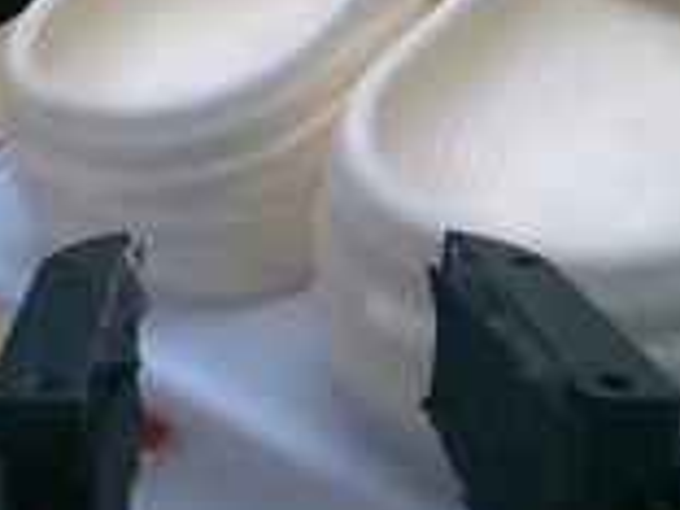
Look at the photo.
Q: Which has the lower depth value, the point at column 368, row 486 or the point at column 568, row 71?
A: That would be the point at column 368, row 486.
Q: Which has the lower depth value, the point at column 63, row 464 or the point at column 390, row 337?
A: That would be the point at column 63, row 464.
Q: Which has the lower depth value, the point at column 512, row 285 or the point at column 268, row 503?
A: That would be the point at column 512, row 285.
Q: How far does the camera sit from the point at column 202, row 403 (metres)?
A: Somewhere near 0.181 meters.
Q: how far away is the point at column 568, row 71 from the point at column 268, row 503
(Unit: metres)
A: Around 0.217 meters.
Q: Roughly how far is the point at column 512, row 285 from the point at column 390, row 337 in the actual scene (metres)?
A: 0.067 meters or so.
